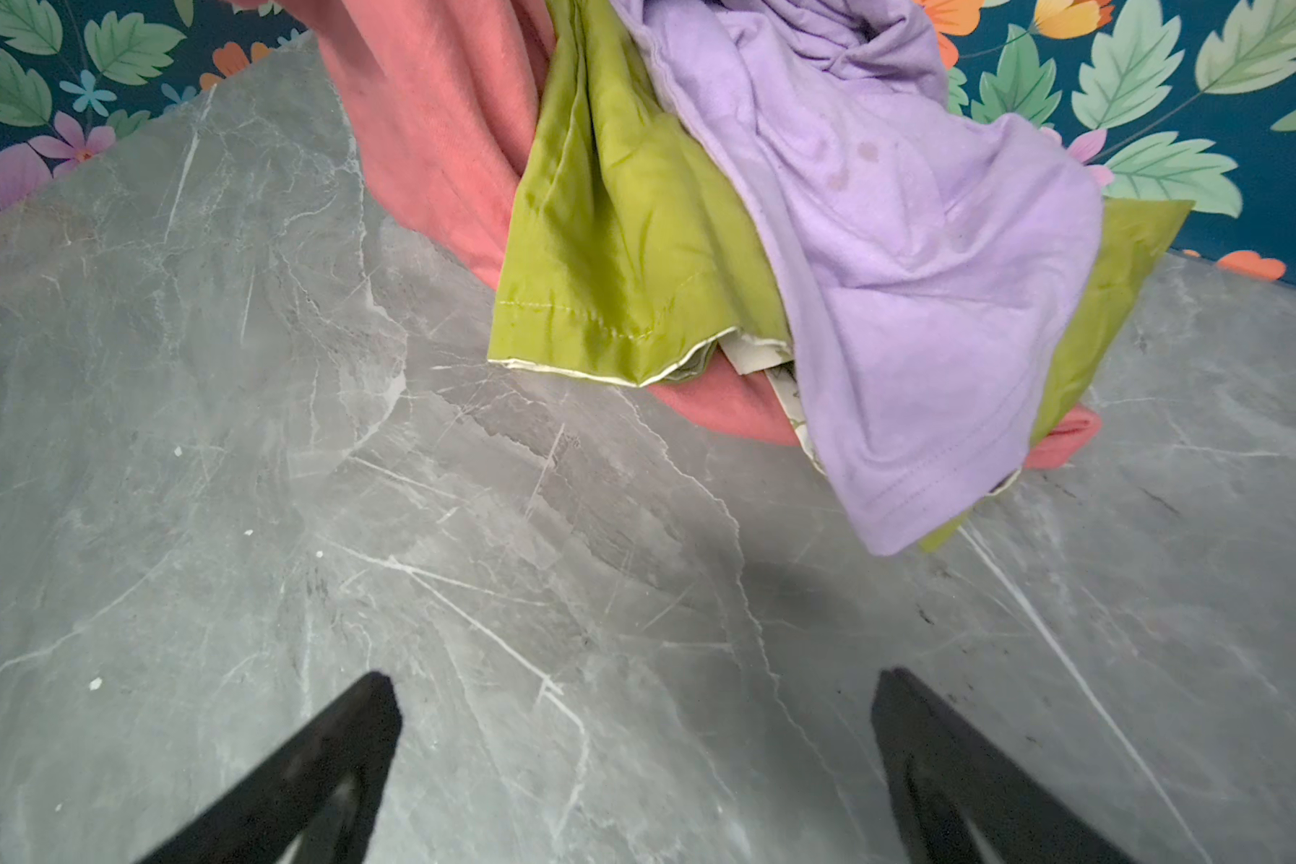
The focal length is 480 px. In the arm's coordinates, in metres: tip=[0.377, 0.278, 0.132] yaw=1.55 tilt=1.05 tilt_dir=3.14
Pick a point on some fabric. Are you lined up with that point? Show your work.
Fabric: at (638, 269)
Spot straight below the gripper: (640, 727)
Offset right in the picture: about 0.004 m
Offset up in the picture: about 0.141 m
Picture right, in the arm's axes = (cos(yaw), sin(yaw)) = (cos(1.55), sin(1.55)) = (0.021, 1.000)
Picture up, in the arm's axes = (-sin(yaw), cos(yaw)) = (-1.000, 0.021)
Move = offset right * picture right + offset up * picture up = 0.004 * (0.021, 1.000) + 0.141 * (-1.000, 0.021) = (-0.141, 0.007) m
New position = tip + move = (0.377, 0.278) + (-0.141, 0.007) = (0.236, 0.285) m
Length of the move = sqrt((-0.141)^2 + 0.007^2) = 0.141 m
Lined up (within 0.02 m)? 0.141 >= 0.02, so no
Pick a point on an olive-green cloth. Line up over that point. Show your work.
Olive-green cloth: at (1139, 224)
Spot straight below the gripper: (640, 727)
Offset right in the picture: about 0.229 m
Offset up in the picture: about 0.176 m
Picture right, in the arm's axes = (cos(yaw), sin(yaw)) = (cos(1.55), sin(1.55)) = (0.021, 1.000)
Picture up, in the arm's axes = (-sin(yaw), cos(yaw)) = (-1.000, 0.021)
Move = offset right * picture right + offset up * picture up = 0.229 * (0.021, 1.000) + 0.176 * (-1.000, 0.021) = (-0.171, 0.233) m
New position = tip + move = (0.377, 0.278) + (-0.171, 0.233) = (0.206, 0.511) m
Length of the move = sqrt((-0.171)^2 + 0.233^2) = 0.289 m
Lined up before the move (within 0.02 m)? 0.289 >= 0.02, so no
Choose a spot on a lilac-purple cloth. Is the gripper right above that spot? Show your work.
Lilac-purple cloth: at (932, 221)
Spot straight below the gripper: (640, 727)
Offset right in the picture: about 0.133 m
Offset up in the picture: about 0.173 m
Picture right, in the arm's axes = (cos(yaw), sin(yaw)) = (cos(1.55), sin(1.55)) = (0.021, 1.000)
Picture up, in the arm's axes = (-sin(yaw), cos(yaw)) = (-1.000, 0.021)
Move = offset right * picture right + offset up * picture up = 0.133 * (0.021, 1.000) + 0.173 * (-1.000, 0.021) = (-0.170, 0.137) m
New position = tip + move = (0.377, 0.278) + (-0.170, 0.137) = (0.207, 0.415) m
Length of the move = sqrt((-0.170)^2 + 0.137^2) = 0.218 m
Lined up (within 0.02 m)? 0.218 >= 0.02, so no
